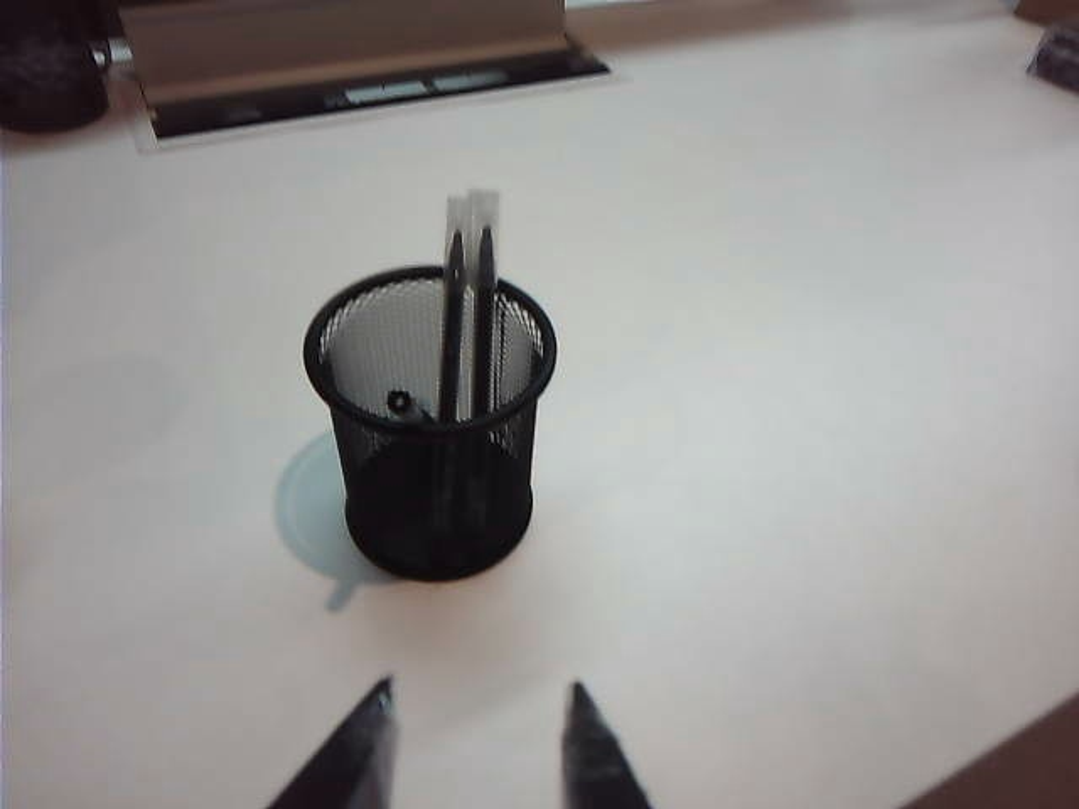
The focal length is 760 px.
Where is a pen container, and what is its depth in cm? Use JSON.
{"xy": [435, 487], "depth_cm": 28.1}
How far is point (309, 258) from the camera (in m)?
0.466
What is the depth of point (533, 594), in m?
0.320
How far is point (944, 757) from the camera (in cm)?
28.5
